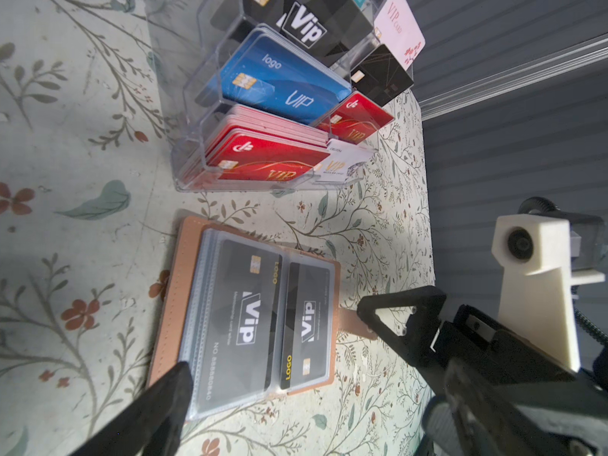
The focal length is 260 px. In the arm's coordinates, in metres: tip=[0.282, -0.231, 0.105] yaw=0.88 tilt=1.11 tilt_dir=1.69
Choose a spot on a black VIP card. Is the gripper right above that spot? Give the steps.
Black VIP card: at (308, 331)
Where the gripper would land: (193, 350)
Gap right in the picture ≈ 0.102 m
Gap up in the picture ≈ -0.001 m
Picture right, in the arm's axes = (cos(yaw), sin(yaw)) = (cos(0.88), sin(0.88)) = (0.637, 0.771)
Picture up, in the arm's axes = (-sin(yaw), cos(yaw)) = (-0.771, 0.637)
Move = gap right × picture right + gap up × picture up = 0.102 × (0.637, 0.771) + (-0.001) × (-0.771, 0.637) = (0.066, 0.078) m
New position = tip + move = (0.282, -0.231) + (0.066, 0.078) = (0.348, -0.153) m
Length of the move = √(0.066² + 0.078²) = 0.102 m
Lined up (within 0.02 m)? 0.102 ≥ 0.02, so no
